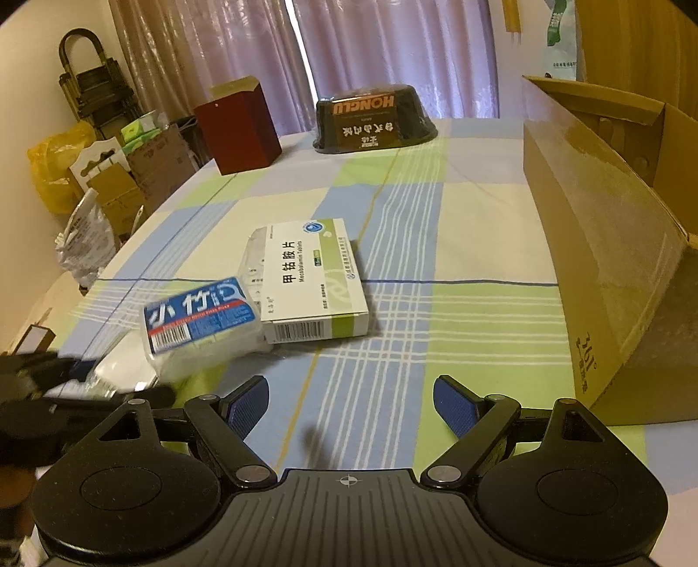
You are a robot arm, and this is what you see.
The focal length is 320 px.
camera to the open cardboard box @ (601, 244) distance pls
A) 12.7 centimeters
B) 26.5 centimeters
A
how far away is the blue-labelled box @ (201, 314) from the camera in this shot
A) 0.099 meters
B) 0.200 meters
B
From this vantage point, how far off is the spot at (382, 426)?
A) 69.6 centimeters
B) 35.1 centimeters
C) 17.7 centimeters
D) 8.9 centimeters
C
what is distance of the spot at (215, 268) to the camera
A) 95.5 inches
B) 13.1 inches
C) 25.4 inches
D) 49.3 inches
B
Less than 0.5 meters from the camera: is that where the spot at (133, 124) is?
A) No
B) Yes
A
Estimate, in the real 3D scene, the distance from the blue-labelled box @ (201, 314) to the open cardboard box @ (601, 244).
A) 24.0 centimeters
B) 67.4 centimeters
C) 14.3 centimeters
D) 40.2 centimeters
A
